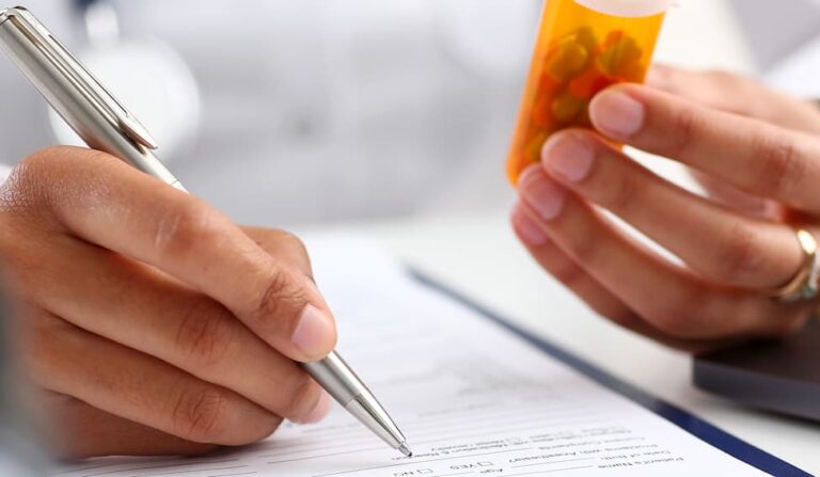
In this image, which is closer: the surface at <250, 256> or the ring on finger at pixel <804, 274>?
The surface at <250, 256> is closer.
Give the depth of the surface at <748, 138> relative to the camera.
Looks like 34 cm.
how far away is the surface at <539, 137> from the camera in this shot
It's 35 cm away.
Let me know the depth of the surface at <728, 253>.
Maybe 35 cm.
